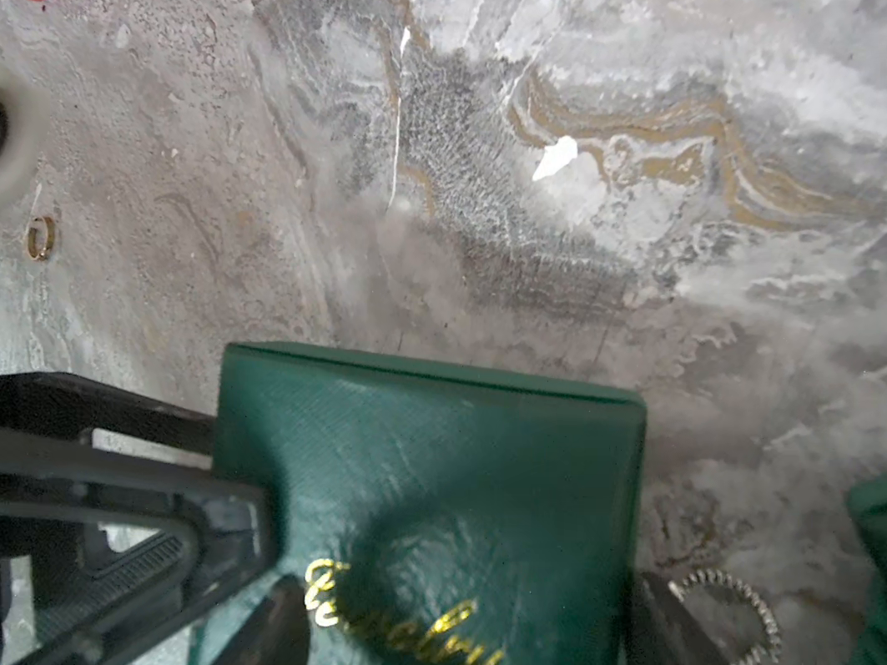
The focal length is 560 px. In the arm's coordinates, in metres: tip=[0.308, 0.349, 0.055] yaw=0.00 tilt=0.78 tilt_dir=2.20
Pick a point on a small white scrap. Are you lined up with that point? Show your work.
Small white scrap: pixel (562, 153)
Where the gripper would land, going straight down: (475, 607)
Gap right in the image ≈ 0.002 m
Gap up in the image ≈ 0.087 m
Image right, in the arm's axes = (cos(yaw), sin(yaw)) = (cos(0.00), sin(0.00)) = (1.000, 0.000)
Image up, in the arm's axes = (-sin(yaw), cos(yaw)) = (0.000, 1.000)
Move = gap right × image right + gap up × image up = 0.002 × (1.000, 0.000) + 0.087 × (0.000, 1.000) = (0.002, 0.087) m
Goal = tip + move = (0.308, 0.349) + (0.002, 0.087) = (0.310, 0.436) m
Distance to move = √(0.002² + 0.087²) = 0.087 m
Lined up (within 0.02 m)? 0.087 ≥ 0.02, so no
